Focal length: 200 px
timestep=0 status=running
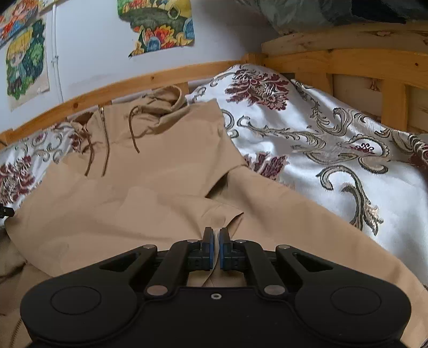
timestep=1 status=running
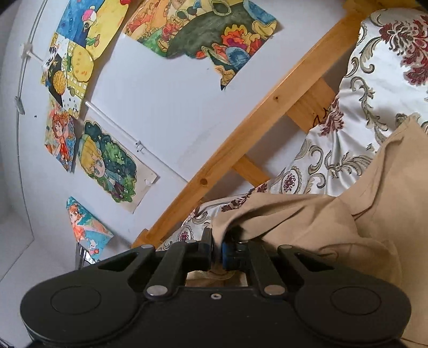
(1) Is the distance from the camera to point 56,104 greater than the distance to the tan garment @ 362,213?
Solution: Yes.
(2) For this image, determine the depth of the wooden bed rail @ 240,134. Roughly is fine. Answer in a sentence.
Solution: Seen from the camera, the wooden bed rail @ 240,134 lies at a depth of 433 mm.
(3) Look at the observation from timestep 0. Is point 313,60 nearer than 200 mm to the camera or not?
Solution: No.
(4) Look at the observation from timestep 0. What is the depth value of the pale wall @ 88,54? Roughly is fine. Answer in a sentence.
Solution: The distance from the camera to the pale wall @ 88,54 is 479 mm.
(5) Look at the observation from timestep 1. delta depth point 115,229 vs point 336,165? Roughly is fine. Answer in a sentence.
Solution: The distance from the camera to point 115,229 minus the distance to point 336,165 comes out to 565 mm.
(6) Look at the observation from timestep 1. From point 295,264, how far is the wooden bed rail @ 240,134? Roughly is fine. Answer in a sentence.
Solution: The vector from point 295,264 to the wooden bed rail @ 240,134 has a length of 393 mm.
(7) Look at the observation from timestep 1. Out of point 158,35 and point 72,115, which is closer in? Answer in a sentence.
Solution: Of the two, point 158,35 and point 72,115, the one nearest the camera is point 158,35.
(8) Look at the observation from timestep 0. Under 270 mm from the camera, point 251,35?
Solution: No.
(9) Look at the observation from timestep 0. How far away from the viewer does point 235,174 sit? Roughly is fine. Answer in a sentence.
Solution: From where the picture was taken, point 235,174 is about 214 mm away.
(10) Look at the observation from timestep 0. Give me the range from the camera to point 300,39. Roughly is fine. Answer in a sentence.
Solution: Seen from the camera, point 300,39 lies at a depth of 355 mm.
